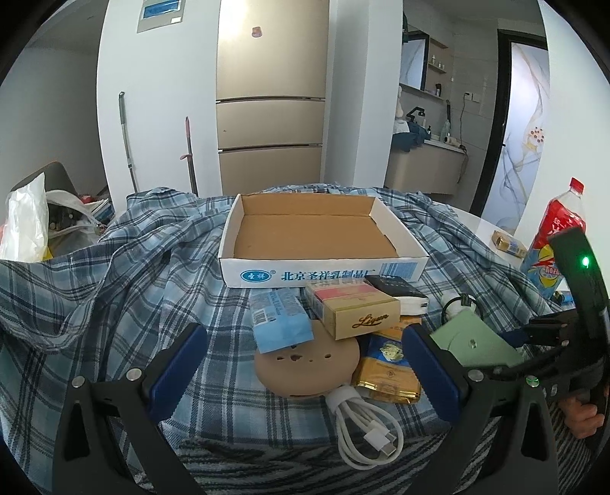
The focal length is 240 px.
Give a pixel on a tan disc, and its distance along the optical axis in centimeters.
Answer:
(307, 361), 15.9 centimeters

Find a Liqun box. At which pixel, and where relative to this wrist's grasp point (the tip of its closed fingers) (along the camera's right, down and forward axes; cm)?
(357,314), offset (3.8, 0.8, 3.5)

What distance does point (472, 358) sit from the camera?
0.142 meters

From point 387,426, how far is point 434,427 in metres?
0.043

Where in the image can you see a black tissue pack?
(396, 291)

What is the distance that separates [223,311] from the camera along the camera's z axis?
227mm

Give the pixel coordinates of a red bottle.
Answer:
(551, 219)

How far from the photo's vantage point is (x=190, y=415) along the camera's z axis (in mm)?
131

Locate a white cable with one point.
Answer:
(365, 430)

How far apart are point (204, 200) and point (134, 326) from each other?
29.7 centimetres

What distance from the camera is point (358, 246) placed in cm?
33.7

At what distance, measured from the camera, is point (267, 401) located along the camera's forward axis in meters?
0.155

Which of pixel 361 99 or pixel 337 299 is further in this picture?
pixel 361 99

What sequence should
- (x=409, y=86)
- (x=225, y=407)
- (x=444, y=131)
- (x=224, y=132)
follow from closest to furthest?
1. (x=225, y=407)
2. (x=224, y=132)
3. (x=409, y=86)
4. (x=444, y=131)

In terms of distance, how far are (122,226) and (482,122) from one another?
2.372m

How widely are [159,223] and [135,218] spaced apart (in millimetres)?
56

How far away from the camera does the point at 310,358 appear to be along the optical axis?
0.162 meters

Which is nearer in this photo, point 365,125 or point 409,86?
point 365,125

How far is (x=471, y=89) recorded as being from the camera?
127.9 cm

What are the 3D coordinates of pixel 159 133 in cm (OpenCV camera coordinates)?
(-98.3, -83.3, 118.6)

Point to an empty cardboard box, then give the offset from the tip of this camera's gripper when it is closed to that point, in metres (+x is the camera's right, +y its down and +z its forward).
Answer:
(316,232), offset (0.017, -0.072, 0.229)

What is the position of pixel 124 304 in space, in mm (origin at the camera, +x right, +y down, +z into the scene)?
(-198, 52, 196)

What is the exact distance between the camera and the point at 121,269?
22.2 cm
